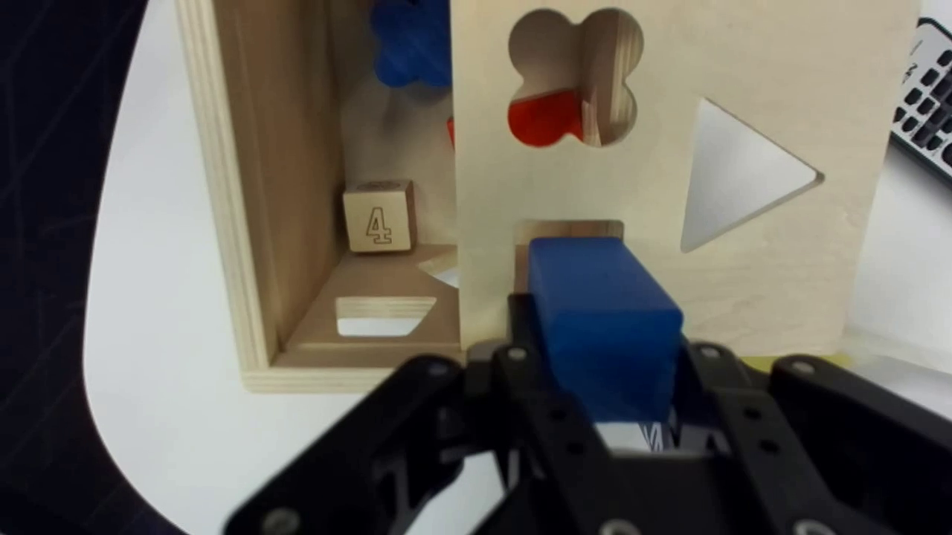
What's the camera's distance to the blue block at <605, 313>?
4.9 inches.
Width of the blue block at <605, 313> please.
1.3 inches.
